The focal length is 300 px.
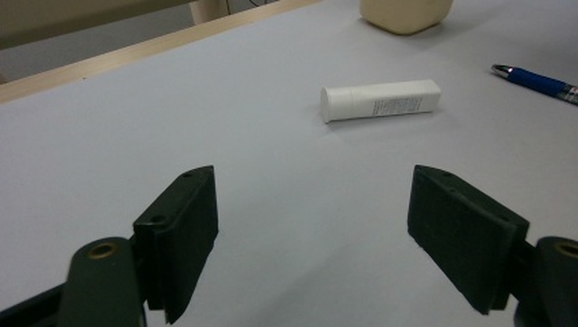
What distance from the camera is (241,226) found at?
17.4cm

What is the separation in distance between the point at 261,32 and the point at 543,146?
300 millimetres

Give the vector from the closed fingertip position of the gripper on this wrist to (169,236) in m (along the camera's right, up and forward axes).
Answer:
(-0.036, -0.009, -0.049)

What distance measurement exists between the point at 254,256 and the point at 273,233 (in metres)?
0.017

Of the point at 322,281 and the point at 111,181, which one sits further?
the point at 111,181

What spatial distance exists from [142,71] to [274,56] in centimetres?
13.8

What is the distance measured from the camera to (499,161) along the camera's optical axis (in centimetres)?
20.0

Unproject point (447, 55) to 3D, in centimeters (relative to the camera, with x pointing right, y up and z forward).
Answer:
(16.3, 11.1, 30.1)

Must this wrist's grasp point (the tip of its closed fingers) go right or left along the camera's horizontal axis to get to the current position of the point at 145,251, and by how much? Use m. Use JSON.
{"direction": "left", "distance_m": 0.042}

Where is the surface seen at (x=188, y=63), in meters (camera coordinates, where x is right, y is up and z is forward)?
(-0.106, 0.106, 0.312)

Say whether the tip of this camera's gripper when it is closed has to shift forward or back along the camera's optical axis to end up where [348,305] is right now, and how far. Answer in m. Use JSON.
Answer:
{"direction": "forward", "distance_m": 0.028}

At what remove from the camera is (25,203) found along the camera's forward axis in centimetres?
19.2

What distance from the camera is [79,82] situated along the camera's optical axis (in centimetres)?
29.6

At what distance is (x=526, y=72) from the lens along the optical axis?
252 millimetres

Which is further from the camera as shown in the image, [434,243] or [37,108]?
[37,108]

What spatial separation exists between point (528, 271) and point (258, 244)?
0.125m

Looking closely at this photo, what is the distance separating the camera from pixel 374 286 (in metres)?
0.147

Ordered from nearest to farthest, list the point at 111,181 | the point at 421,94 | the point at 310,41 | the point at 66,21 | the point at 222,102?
the point at 111,181 → the point at 421,94 → the point at 222,102 → the point at 310,41 → the point at 66,21

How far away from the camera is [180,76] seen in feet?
0.965

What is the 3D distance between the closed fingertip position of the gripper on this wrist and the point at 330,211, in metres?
0.070

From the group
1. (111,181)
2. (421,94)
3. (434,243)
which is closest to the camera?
(434,243)

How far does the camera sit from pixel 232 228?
0.568ft

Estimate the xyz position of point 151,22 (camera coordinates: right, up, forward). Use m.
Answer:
(-0.979, 1.010, 2.099)

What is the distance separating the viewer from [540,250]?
2.44 inches

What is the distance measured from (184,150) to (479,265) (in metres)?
0.196

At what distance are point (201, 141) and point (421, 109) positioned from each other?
0.174 metres

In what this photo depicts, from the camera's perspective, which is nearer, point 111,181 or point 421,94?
point 111,181
